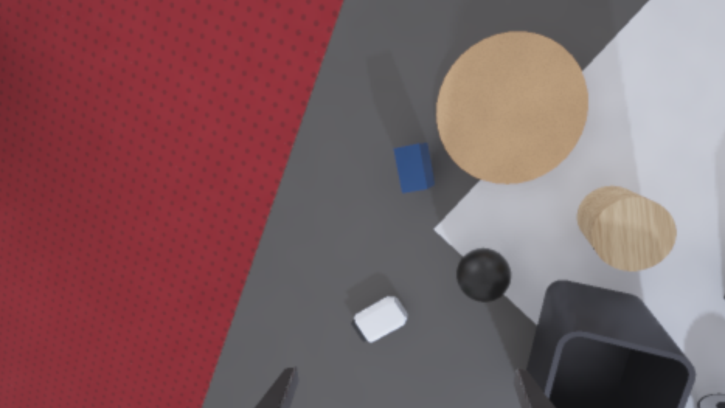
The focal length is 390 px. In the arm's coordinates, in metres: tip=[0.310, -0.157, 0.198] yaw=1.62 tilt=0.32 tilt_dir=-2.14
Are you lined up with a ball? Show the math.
Ball: pixel (483, 275)
Where the gripper would land: (456, 263)
Error right in the picture ≈ 0.023 m
Error up in the picture ≈ 0.006 m (as if seen from straight overhead; perspective puts the point's pixel below the landing spot)
Picture right, in the arm's axes = (cos(yaw), sin(yaw)) = (cos(1.62), sin(1.62)) = (-0.049, 0.999)
Picture up, in the arm's axes = (-sin(yaw), cos(yaw)) = (-0.999, -0.049)
Move = error right * picture right + error up * picture up = 0.023 * (-0.049, 0.999) + 0.006 * (-0.999, -0.049) = (-0.007, 0.023) m
Target = tip + move = (0.310, -0.157) + (-0.007, 0.023) = (0.303, -0.134) m
Length of the move = sqrt((-0.007)^2 + 0.023^2) = 0.024 m
Lined up (within 0.02 m)? 0.024 >= 0.02, so no
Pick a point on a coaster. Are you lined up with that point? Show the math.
Coaster: pixel (513, 107)
Where the gripper would land: (456, 263)
Error right in the picture ≈ 0.036 m
Error up in the picture ≈ 0.119 m
Picture right, in the arm's axes = (cos(yaw), sin(yaw)) = (cos(1.62), sin(1.62)) = (-0.049, 0.999)
Picture up, in the arm's axes = (-sin(yaw), cos(yaw)) = (-0.999, -0.049)
Move = error right * picture right + error up * picture up = 0.036 * (-0.049, 0.999) + 0.119 * (-0.999, -0.049) = (-0.121, 0.030) m
Target = tip + move = (0.310, -0.157) + (-0.121, 0.030) = (0.189, -0.127) m
Length of the move = sqrt((-0.121)^2 + 0.030^2) = 0.125 m
Lined up (within 0.02 m)? 0.125 >= 0.02, so no
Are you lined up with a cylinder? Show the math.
Cylinder: pixel (626, 228)
Where the gripper would land: (456, 263)
Error right in the picture ≈ 0.103 m
Error up in the picture ≈ 0.049 m
Picture right, in the arm's axes = (cos(yaw), sin(yaw)) = (cos(1.62), sin(1.62)) = (-0.049, 0.999)
Picture up, in the arm's axes = (-sin(yaw), cos(yaw)) = (-0.999, -0.049)
Move = error right * picture right + error up * picture up = 0.103 * (-0.049, 0.999) + 0.049 * (-0.999, -0.049) = (-0.054, 0.100) m
Target = tip + move = (0.310, -0.157) + (-0.054, 0.100) = (0.256, -0.057) m
Length of the move = sqrt((-0.054)^2 + 0.100^2) = 0.114 m
Lined up (within 0.02 m)? 0.114 >= 0.02, so no
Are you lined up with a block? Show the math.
Block: pixel (415, 168)
Where the gripper would land: (456, 263)
Error right in the picture ≈ -0.028 m
Error up in the picture ≈ 0.077 m
Picture right, in the arm's axes = (cos(yaw), sin(yaw)) = (cos(1.62), sin(1.62)) = (-0.049, 0.999)
Picture up, in the arm's axes = (-sin(yaw), cos(yaw)) = (-0.999, -0.049)
Move = error right * picture right + error up * picture up = -0.028 * (-0.049, 0.999) + 0.077 * (-0.999, -0.049) = (-0.076, -0.032) m
Target = tip + move = (0.310, -0.157) + (-0.076, -0.032) = (0.234, -0.189) m
Length of the move = sqrt((-0.076)^2 + (-0.032)^2) = 0.082 m
Lined up (within 0.02 m)? 0.082 >= 0.02, so no
